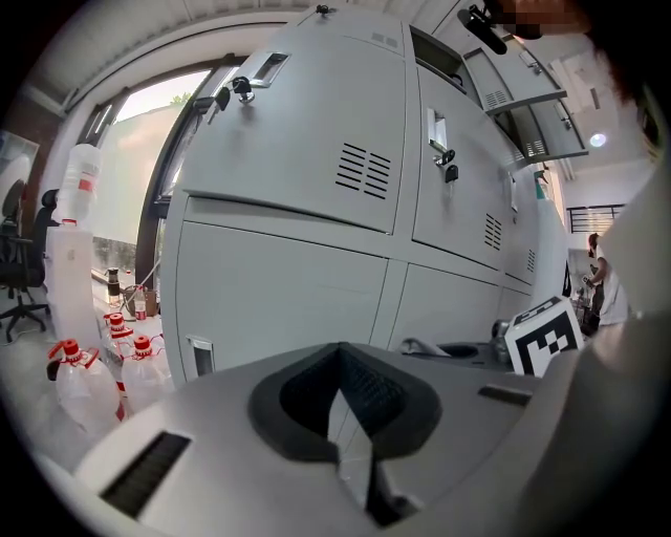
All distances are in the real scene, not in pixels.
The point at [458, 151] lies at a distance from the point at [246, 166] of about 34 centimeters.
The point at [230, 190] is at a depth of 14 centimeters.
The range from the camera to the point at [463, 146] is 21 centimeters.
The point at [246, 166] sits 14 centimeters from the camera.
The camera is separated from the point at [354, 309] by 19 centimeters.
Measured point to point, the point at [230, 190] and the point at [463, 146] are 40 centimeters apart.
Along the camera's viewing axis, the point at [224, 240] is 15 centimeters out.
